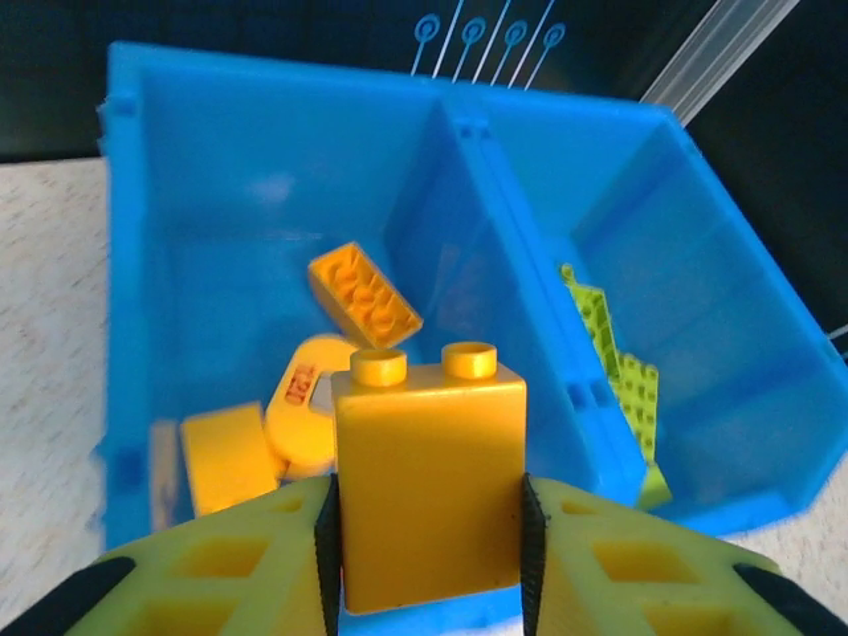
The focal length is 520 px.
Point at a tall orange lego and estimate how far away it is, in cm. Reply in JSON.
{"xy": [429, 485], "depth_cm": 8.6}
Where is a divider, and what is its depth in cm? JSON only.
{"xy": [510, 252], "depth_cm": 21.5}
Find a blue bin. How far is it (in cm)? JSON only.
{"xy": [239, 159], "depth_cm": 25.4}
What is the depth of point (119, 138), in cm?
18.5
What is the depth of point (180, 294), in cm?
27.2
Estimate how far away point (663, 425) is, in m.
0.327
